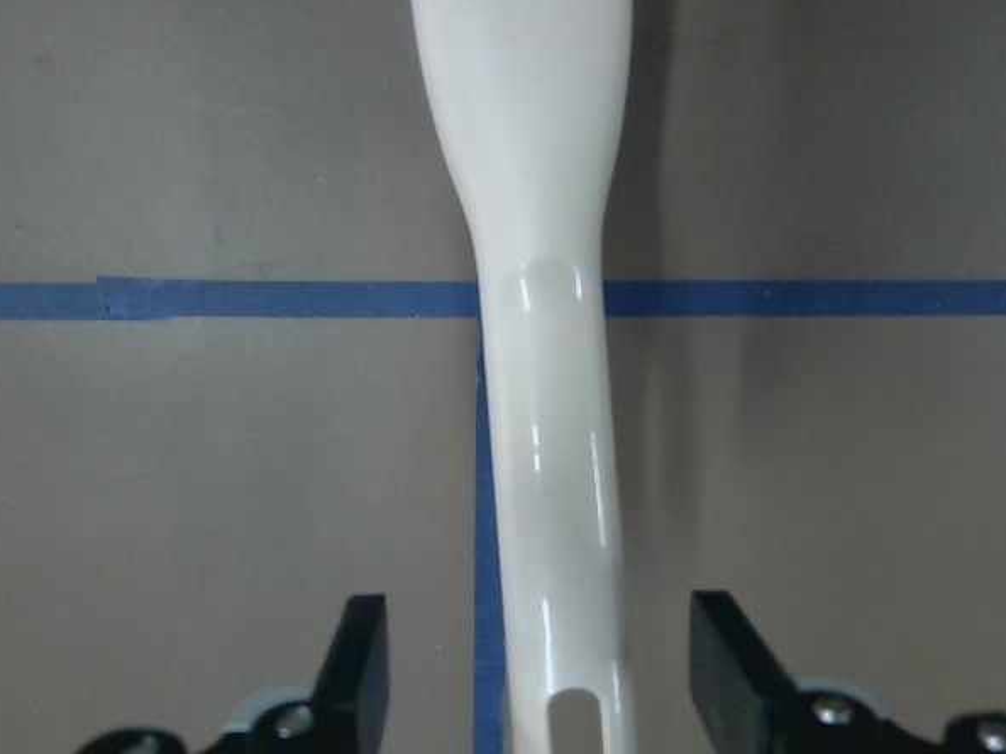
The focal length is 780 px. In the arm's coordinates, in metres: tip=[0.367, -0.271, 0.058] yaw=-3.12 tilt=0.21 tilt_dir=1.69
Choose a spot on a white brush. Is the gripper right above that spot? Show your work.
White brush: at (522, 21)
Going straight down, the gripper lands at: (539, 636)
Gap right in the image ≈ -0.002 m
Gap up in the image ≈ 0.117 m
Image right, in the arm's axes = (cos(yaw), sin(yaw)) = (cos(-3.12), sin(-3.12)) = (-1.000, -0.022)
Image up, in the arm's axes = (-sin(yaw), cos(yaw)) = (0.022, -1.000)
Move = gap right × image right + gap up × image up = -0.002 × (-1.000, -0.022) + 0.117 × (0.022, -1.000) = (0.005, -0.117) m
New position = tip + move = (0.367, -0.271) + (0.005, -0.117) = (0.372, -0.388) m
Distance to move = √(0.005² + (-0.117)²) = 0.117 m
Lined up (within 0.02 m)? 0.117 ≥ 0.02, so no
